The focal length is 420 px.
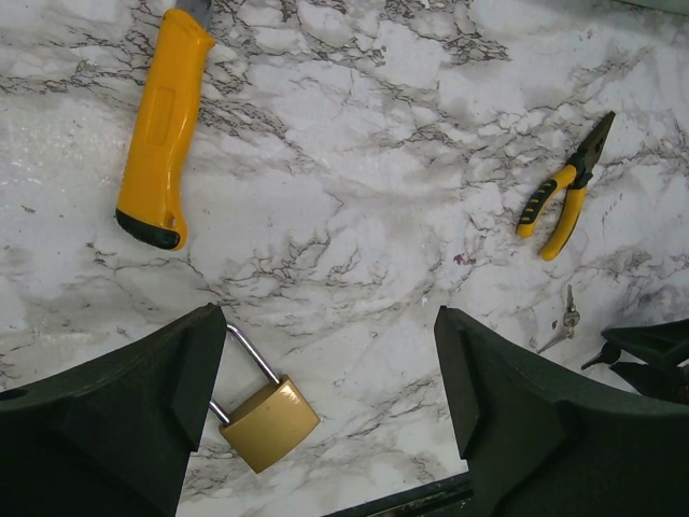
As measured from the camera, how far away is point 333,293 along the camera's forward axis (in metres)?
0.309

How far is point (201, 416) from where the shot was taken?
0.127 meters

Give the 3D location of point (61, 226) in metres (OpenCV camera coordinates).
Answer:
(-0.156, -0.020, 0.228)

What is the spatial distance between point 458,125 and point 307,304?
0.184m

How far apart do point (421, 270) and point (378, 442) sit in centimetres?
14.7

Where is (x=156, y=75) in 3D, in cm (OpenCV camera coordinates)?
(-10.2, -10.0, 22.3)

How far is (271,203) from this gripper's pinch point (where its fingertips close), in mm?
148

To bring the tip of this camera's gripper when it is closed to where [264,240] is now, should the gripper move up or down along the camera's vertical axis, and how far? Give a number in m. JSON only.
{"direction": "up", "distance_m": 0.034}

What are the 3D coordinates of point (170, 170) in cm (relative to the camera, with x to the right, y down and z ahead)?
(-9.7, -5.1, 22.9)

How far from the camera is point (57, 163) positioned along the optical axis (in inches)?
8.77

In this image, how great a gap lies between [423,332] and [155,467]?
27.7cm

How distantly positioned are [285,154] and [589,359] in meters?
0.403

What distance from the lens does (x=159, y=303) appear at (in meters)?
0.257

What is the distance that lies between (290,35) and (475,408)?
251mm

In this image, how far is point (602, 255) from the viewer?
445 millimetres

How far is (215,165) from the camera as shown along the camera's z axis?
10.17 inches

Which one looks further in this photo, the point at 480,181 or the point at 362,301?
the point at 480,181

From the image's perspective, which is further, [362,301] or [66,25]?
[362,301]

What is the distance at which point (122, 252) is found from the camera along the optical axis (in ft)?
0.798

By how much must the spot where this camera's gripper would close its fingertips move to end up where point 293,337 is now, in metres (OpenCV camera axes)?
(-0.032, 0.034, 0.151)

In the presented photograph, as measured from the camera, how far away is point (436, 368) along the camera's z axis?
0.366 m

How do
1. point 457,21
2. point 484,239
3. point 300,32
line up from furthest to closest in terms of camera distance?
1. point 484,239
2. point 457,21
3. point 300,32

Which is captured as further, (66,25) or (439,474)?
(439,474)

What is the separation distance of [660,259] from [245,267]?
49.1 centimetres

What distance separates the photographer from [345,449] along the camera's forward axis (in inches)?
13.27

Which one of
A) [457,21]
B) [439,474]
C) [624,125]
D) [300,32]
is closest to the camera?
[300,32]

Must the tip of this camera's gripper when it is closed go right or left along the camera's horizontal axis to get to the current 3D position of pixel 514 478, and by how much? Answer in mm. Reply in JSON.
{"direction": "right", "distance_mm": 39}
